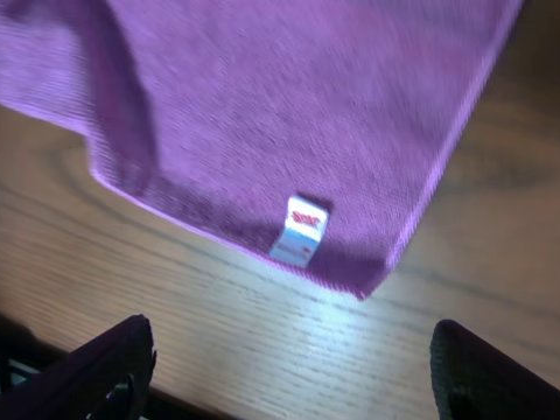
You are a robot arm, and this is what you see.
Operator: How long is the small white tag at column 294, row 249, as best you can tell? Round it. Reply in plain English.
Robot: around 4 cm
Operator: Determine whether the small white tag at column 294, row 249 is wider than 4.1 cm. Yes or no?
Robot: no
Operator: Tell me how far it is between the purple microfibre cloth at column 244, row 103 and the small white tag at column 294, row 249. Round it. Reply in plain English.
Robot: It's about 8 cm.
